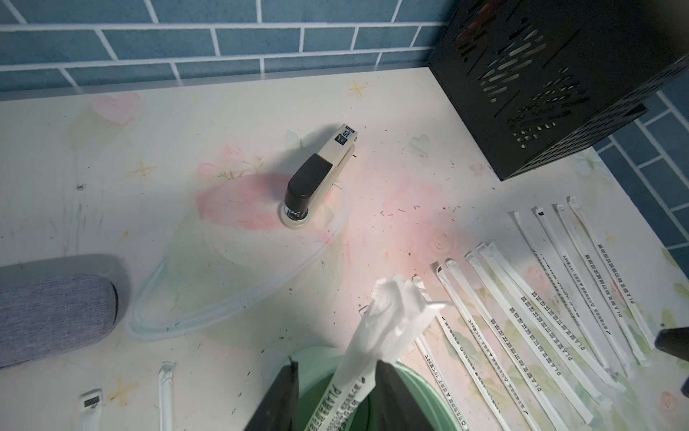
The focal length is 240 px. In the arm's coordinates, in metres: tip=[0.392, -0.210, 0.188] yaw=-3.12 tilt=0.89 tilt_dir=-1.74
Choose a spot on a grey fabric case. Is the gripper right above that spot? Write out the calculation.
Grey fabric case: pixel (58, 315)
Spot straight below the gripper: (329, 364)
Gap right in the image ≈ -0.198 m
Gap up in the image ≈ 0.027 m
Image right, in the arm's axes = (cos(yaw), sin(yaw)) = (cos(-3.12), sin(-3.12)) = (-1.000, -0.022)
Image up, in the arm's axes = (-sin(yaw), cos(yaw)) = (0.022, -1.000)
Move = gap right × image right + gap up × image up = -0.198 × (-1.000, -0.022) + 0.027 × (0.022, -1.000) = (0.199, -0.023) m
Target = tip + move = (0.392, -0.210) + (0.199, -0.023) = (0.591, -0.233) m
Distance to move = √(0.199² + (-0.023)²) = 0.200 m
Lined up (within 0.02 m)? 0.200 ≥ 0.02, so no
